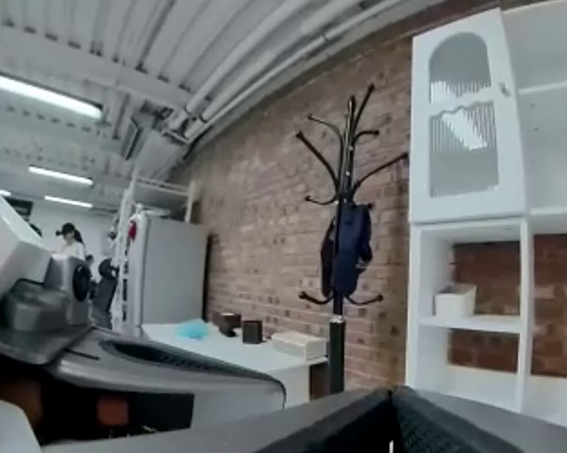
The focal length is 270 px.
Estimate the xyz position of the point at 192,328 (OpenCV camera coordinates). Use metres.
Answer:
(-0.552, 0.579, 1.614)

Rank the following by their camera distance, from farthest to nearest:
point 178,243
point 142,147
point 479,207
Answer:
1. point 142,147
2. point 178,243
3. point 479,207

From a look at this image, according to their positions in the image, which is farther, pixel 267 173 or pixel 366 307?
pixel 267 173

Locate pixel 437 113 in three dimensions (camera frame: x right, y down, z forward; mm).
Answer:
(410, -335, 661)

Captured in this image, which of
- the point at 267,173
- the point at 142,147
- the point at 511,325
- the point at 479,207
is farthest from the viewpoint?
the point at 142,147

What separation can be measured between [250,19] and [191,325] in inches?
86.59

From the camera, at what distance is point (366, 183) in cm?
125.4

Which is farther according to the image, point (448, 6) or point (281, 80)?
point (281, 80)

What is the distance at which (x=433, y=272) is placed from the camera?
0.688 metres

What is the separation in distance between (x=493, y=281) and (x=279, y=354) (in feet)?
3.333

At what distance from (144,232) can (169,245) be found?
224mm

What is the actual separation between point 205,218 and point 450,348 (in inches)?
99.77

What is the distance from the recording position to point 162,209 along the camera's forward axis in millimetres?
3277

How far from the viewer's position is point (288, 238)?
1.674 m

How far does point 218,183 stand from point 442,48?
2.347 m

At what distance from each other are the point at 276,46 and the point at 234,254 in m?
1.518

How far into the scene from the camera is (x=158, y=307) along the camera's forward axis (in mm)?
2191

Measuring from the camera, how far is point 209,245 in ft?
8.713

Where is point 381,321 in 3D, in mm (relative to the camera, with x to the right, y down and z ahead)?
(389, 400, 1046)

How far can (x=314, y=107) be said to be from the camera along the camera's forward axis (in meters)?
1.757

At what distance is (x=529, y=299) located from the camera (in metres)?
0.417

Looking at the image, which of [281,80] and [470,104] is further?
[281,80]

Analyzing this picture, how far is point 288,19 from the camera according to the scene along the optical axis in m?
1.623
